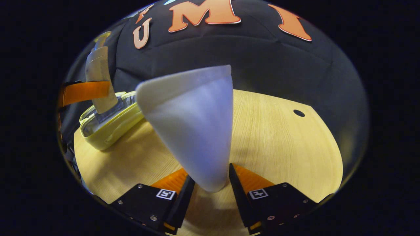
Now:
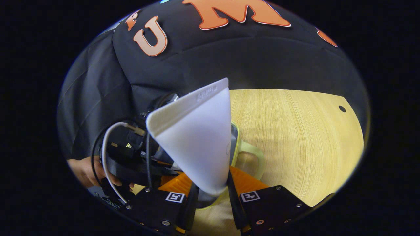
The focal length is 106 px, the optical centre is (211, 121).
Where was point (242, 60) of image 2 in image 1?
[191, 57]
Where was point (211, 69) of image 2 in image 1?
[168, 64]
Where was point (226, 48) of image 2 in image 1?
[181, 47]
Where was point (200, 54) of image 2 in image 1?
[164, 51]
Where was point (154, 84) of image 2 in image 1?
[132, 71]
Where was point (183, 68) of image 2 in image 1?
[152, 61]
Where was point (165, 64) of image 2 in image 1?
[142, 56]
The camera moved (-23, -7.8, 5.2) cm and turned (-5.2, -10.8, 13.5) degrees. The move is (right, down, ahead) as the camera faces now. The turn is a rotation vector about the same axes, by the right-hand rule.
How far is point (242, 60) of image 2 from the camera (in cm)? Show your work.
Same point in image 1: (191, 57)
Lens distortion: too large to triangulate
Depth by eye ≈ 34.5 cm
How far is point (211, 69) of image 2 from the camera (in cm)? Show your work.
Same point in image 1: (168, 64)
Lens distortion: too large to triangulate
Depth by eye ≈ 43.5 cm
